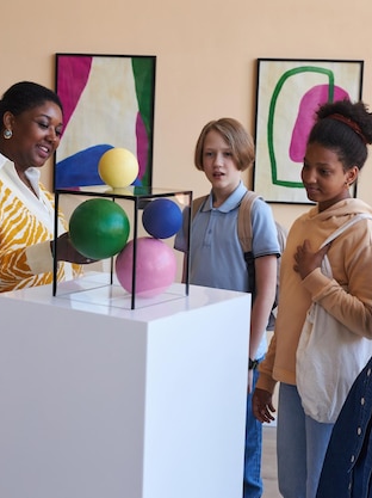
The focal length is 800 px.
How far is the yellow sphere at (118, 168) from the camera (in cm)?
166.3
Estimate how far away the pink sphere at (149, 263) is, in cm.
162.9
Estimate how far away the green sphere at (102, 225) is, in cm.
156.3
